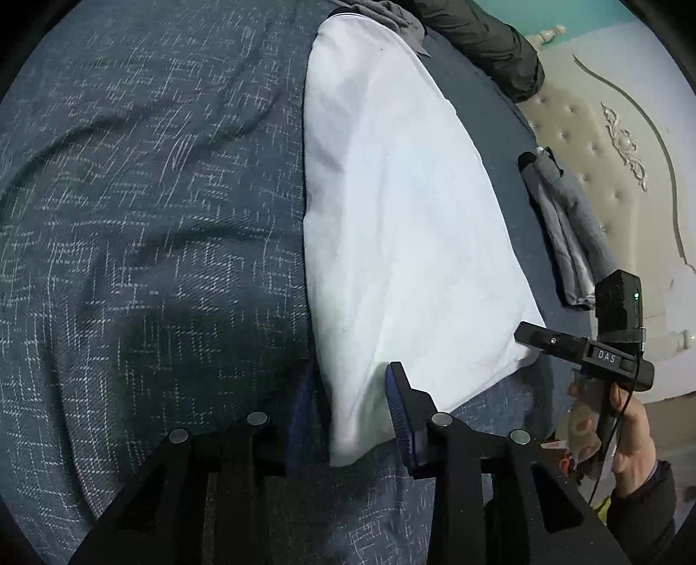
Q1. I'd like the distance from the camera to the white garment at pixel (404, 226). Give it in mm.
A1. 160 mm

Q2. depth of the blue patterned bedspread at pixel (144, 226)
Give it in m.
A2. 0.093 m

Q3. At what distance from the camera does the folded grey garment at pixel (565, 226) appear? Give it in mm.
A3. 368 mm

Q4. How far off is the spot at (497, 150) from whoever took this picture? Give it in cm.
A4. 41.6 cm

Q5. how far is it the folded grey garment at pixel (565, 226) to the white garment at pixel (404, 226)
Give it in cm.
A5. 43.8 cm

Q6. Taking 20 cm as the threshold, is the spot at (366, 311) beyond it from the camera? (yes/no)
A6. no

